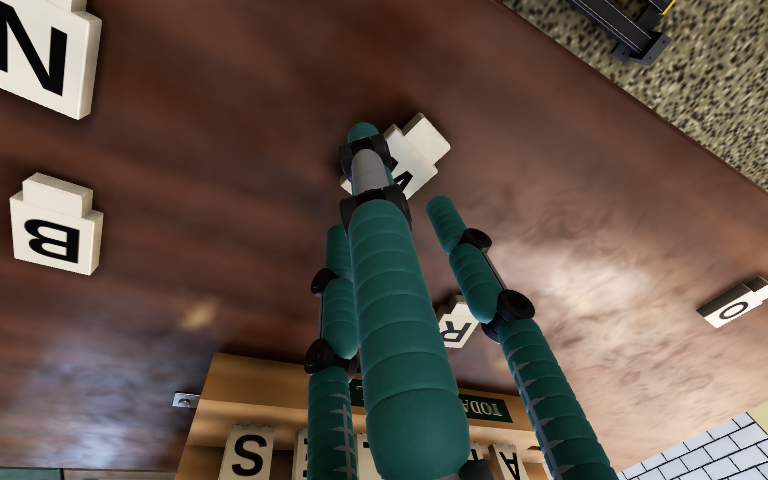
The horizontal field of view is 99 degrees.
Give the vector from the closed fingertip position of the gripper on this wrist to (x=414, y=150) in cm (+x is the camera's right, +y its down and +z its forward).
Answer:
(1.6, -3.2, 0.3)

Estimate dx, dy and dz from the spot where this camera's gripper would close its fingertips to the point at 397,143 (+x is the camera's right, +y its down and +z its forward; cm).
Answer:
(0.7, -3.4, -0.1)

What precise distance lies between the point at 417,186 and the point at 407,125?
1.36 inches

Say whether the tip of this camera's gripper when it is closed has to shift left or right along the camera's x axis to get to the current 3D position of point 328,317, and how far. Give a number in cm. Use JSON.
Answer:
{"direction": "left", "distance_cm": 2.4}

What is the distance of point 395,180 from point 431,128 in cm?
3.4

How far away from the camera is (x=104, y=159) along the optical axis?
17.0 cm

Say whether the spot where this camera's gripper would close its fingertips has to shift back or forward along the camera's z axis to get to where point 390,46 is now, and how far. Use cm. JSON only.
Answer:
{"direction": "back", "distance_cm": 2.0}

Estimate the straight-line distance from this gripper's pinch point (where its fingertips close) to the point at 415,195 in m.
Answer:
0.039

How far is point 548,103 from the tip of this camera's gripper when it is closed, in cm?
10.8

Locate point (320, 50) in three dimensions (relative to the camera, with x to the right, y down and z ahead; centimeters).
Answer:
(-2.9, -8.8, 15.3)

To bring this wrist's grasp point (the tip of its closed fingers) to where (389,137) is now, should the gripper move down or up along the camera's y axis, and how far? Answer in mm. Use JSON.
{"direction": "up", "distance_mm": 37}

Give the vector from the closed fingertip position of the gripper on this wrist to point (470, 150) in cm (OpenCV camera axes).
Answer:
(5.1, -3.6, 1.8)

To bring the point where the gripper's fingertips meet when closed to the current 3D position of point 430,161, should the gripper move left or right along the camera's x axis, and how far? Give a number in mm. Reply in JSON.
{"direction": "right", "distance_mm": 26}

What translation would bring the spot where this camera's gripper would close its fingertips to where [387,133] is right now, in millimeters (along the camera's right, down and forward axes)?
(2, -40, 0)

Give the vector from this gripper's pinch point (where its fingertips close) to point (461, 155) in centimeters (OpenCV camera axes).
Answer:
(4.6, -3.3, 1.9)

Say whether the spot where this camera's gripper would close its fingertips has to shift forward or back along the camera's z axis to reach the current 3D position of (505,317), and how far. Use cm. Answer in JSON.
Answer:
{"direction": "back", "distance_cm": 5.0}

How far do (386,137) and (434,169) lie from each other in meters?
0.033

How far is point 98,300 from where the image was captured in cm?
22.7

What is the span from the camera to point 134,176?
17.8 centimetres

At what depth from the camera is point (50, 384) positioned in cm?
27.5
